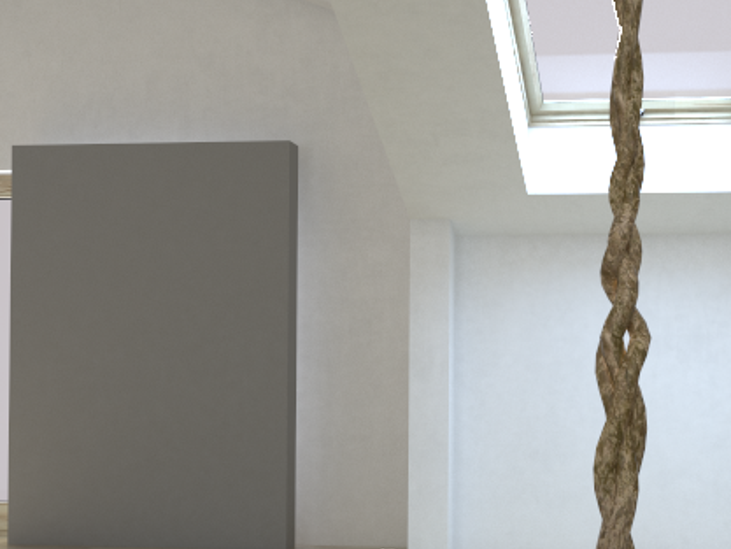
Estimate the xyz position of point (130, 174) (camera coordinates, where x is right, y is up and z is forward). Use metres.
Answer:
(-1.30, 0.55, 8.83)

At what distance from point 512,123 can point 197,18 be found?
292 centimetres

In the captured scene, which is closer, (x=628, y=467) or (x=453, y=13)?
(x=628, y=467)

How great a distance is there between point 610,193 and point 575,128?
585 centimetres

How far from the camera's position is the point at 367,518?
8713mm

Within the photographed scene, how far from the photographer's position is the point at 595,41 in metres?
6.90

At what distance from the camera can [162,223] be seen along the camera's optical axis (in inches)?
345

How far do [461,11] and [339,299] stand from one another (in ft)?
9.81

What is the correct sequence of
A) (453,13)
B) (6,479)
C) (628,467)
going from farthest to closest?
1. (6,479)
2. (453,13)
3. (628,467)

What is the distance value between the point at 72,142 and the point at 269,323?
66.5 inches

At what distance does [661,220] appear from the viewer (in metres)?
7.51

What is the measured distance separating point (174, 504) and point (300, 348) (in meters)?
1.12

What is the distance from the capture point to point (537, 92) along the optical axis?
23.9 ft

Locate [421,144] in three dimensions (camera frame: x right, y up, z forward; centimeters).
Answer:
(26, 58, 709)

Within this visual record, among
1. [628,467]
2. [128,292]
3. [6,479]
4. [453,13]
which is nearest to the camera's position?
[628,467]

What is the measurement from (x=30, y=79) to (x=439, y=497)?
3.64m

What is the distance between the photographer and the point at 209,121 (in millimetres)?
9096

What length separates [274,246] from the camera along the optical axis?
8.63 m

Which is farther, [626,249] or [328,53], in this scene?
[328,53]

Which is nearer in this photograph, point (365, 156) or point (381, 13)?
point (381, 13)

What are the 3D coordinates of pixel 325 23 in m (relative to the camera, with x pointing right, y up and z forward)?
(-0.22, 1.42, 8.99)

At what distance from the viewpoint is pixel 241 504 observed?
854 cm

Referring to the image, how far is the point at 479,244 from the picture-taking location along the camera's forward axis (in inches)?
309
